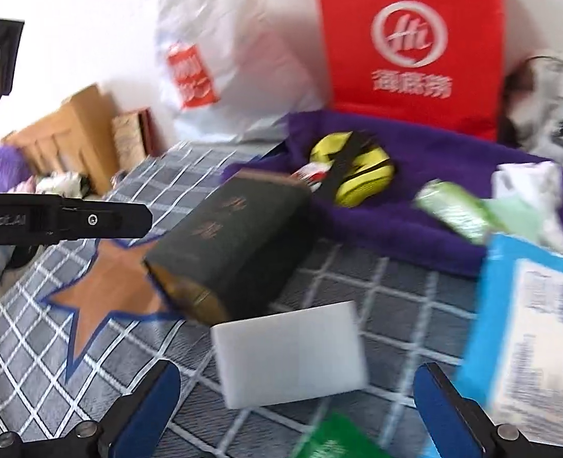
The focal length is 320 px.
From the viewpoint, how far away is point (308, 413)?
0.166m

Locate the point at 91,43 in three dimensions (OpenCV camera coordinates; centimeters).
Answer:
(-55.6, -57.1, 69.5)

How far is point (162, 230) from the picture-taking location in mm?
340

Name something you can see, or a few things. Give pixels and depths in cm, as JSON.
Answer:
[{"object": "light blue tissue pack", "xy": [543, 329], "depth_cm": 11.7}, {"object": "white sponge block", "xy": [291, 355], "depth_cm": 16.1}]

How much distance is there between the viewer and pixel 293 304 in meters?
0.232

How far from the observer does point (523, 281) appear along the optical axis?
0.142m

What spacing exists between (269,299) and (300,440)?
0.105 m

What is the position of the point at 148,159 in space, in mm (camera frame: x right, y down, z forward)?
(-221, -121, 491)

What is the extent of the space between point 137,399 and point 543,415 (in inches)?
6.44

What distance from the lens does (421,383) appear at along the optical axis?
94mm

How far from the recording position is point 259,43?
0.362 meters

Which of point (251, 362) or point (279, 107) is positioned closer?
point (251, 362)

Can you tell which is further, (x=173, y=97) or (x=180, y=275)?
(x=173, y=97)

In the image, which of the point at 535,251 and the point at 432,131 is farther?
the point at 432,131

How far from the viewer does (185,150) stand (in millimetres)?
488

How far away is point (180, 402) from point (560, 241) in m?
0.330

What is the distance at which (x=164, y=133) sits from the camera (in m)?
0.804

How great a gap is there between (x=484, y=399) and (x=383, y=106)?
373 millimetres
